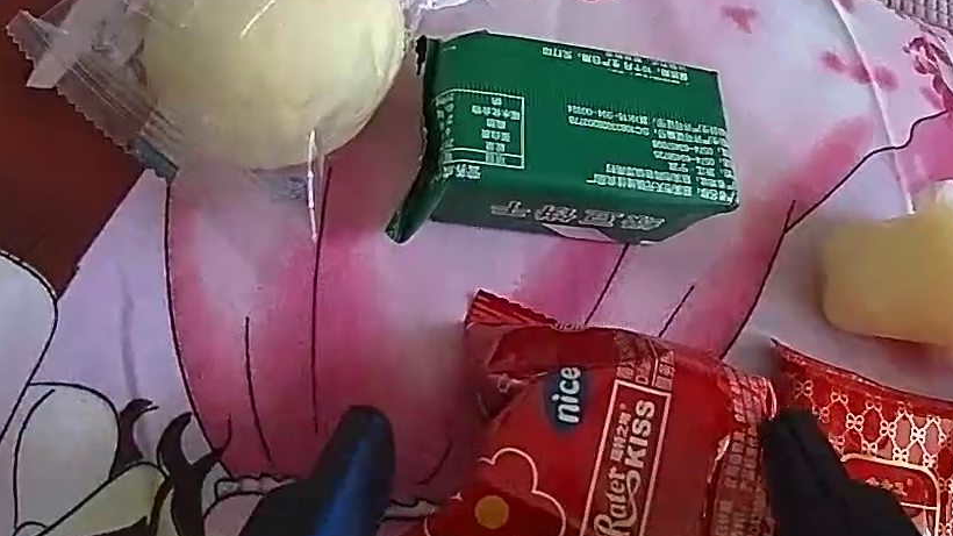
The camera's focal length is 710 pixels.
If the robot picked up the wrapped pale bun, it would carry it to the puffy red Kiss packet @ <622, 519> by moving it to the right in the frame.
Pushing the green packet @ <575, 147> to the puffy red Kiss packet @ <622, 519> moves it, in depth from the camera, closer
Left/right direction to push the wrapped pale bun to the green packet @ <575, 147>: right.
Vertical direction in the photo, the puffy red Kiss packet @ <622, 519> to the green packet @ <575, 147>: up.
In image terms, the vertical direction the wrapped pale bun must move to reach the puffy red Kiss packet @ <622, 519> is down.
